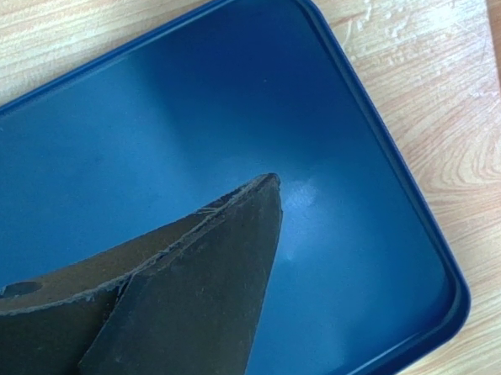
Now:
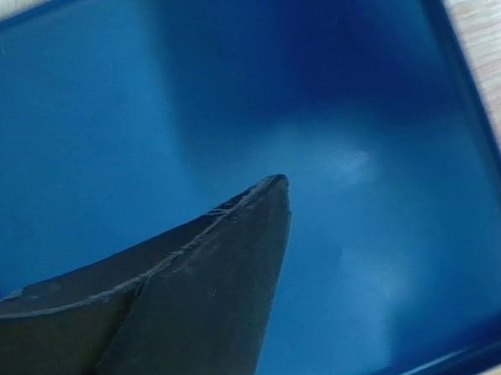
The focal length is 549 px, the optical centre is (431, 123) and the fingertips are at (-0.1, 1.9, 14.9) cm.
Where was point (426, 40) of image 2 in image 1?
[338, 87]
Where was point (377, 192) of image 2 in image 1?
[317, 214]
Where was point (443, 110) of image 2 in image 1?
[359, 141]
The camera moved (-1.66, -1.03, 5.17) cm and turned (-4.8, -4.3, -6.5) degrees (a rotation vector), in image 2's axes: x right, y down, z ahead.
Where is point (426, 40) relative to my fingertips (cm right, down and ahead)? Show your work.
Same point in image 1: (338, 87)
Lens distortion: small
Without the rotation = (338, 87) rotated by (4.8, 4.3, 6.5) degrees = (386, 33)
Parallax in x = 386 − 426 = -40 px
Pixels from centre = 386 − 431 = -45 px
Depth = (focal length × move right − pixels from centre × move ahead) ÷ parallax = (549 × (-1.66) − (-45) × 5.17) ÷ (-40) = (-911.34 − (-232.65)) ÷ (-40) = -678.69 ÷ (-40) = 17.0 cm
Right of the camera = (x − centre x) × depth ÷ focal length = (426 − 431) × 17.0 ÷ 549 = -0.2 cm
Down from the camera = (y − centre y) × depth ÷ focal length = (40 − 123) × 17.0 ÷ 549 = -2.6 cm
Offset = (right, down, depth) − fingertips = (-0.2, -2.6, 17.0) − (-0.1, 1.9, 14.9) = (-0.1, -4.5, 2.1) cm
Between the fingers? no
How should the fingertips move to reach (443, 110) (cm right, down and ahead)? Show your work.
Same point in image 1: (359, 141)
Lens distortion: small
Without the rotation = (359, 141) rotated by (4.8, 4.3, 6.5) degrees = (401, 89)
Parallax in x = 401 − 443 = -42 px
Pixels from centre = 401 − 431 = -30 px
Depth = (focal length × move right − pixels from centre × move ahead) ÷ parallax = (549 × (-1.66) − (-30) × 5.17) ÷ (-42) = (-911.34 − (-155.1)) ÷ (-42) = -756.24 ÷ (-42) = 18.0 cm
Right of the camera = (x − centre x) × depth ÷ focal length = (443 − 431) × 18.0 ÷ 549 = 0.4 cm
Down from the camera = (y − centre y) × depth ÷ focal length = (110 − 123) × 18.0 ÷ 549 = -0.4 cm
Offset = (right, down, depth) − fingertips = (0.4, -0.4, 18.0) − (-0.1, 1.9, 14.9) = (0.5, -2.3, 3.1) cm
Between the fingers? no
